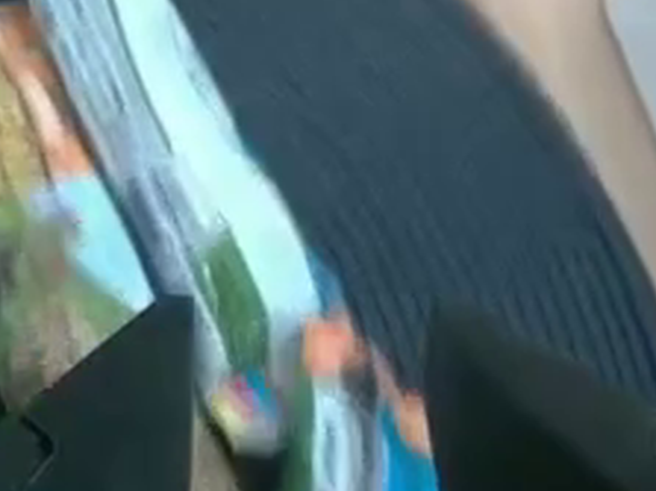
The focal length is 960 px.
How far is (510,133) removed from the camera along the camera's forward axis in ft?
0.822

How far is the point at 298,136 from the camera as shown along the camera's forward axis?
0.740ft

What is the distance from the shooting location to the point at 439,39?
0.254 metres

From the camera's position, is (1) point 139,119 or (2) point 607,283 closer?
(1) point 139,119

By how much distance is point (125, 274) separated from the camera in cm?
17.5

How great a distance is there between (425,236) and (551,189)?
4.1 centimetres

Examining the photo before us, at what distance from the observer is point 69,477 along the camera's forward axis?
65mm

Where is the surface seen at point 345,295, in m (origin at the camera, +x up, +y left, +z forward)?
(-0.011, -0.003, 0.215)

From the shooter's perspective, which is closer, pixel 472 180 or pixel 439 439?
pixel 439 439

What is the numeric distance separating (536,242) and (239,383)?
9.4 cm

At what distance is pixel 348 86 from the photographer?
9.34 inches

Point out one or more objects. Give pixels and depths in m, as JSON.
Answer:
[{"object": "pale bar", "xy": [145, 139], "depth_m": 0.188}]

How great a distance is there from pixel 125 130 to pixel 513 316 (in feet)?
0.331

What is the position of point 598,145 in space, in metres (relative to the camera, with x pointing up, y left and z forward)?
(0.027, -0.071, 0.262)

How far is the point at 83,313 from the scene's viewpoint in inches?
6.57

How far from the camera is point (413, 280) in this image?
0.731 feet

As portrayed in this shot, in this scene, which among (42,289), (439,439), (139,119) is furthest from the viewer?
(139,119)

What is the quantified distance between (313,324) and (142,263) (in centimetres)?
3.6
